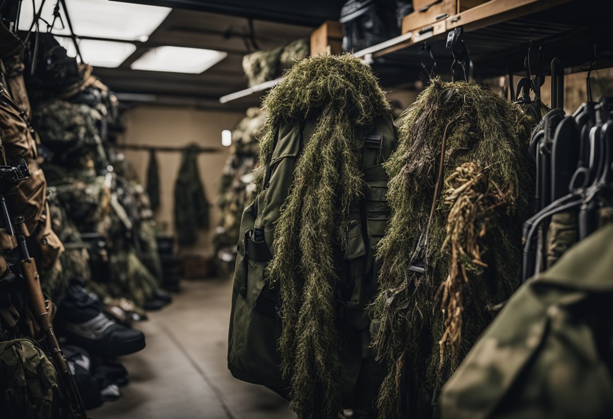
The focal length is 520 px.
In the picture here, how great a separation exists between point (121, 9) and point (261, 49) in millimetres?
1646

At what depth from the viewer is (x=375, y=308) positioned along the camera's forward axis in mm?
1908

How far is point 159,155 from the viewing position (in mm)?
8125

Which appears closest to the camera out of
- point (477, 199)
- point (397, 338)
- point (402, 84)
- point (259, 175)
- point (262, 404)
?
point (477, 199)

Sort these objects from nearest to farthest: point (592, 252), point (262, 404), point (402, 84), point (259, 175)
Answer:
1. point (592, 252)
2. point (259, 175)
3. point (262, 404)
4. point (402, 84)

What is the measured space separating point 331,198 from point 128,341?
82.2 inches

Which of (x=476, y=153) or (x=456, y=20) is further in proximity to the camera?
(x=456, y=20)

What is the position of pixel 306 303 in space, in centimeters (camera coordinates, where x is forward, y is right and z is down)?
(199, 0, 36)

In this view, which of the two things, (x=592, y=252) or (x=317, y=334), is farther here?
(x=317, y=334)

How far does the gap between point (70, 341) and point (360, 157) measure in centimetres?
246

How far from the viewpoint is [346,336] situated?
2.08m

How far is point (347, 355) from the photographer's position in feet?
6.79

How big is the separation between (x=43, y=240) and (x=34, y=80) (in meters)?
1.45

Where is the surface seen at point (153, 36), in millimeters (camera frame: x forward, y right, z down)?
(4871, -1433, -1622)

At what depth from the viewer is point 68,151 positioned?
4117mm

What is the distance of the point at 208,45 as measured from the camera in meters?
5.26

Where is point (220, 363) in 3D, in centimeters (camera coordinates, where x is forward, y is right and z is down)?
(403, -67, 119)

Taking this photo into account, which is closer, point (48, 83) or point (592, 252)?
point (592, 252)

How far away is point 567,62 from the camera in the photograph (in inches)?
85.1

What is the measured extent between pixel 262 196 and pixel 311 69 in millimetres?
553

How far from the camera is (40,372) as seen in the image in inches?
83.7

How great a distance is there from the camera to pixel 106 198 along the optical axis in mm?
4488

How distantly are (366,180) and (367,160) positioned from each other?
0.08 meters
